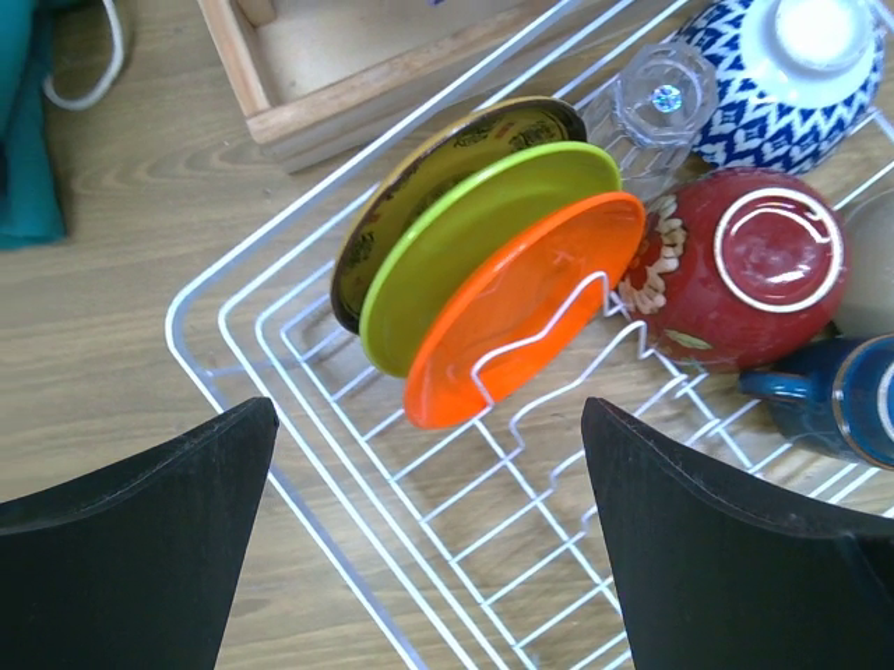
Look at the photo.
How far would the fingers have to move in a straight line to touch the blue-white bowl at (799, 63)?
About 266mm straight-line.

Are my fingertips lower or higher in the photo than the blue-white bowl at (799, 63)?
In the photo, the fingertips appear lower than the blue-white bowl at (799, 63).

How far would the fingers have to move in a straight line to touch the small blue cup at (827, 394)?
About 211mm straight-line.

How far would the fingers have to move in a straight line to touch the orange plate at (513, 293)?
About 107mm straight-line.

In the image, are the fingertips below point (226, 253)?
Yes.

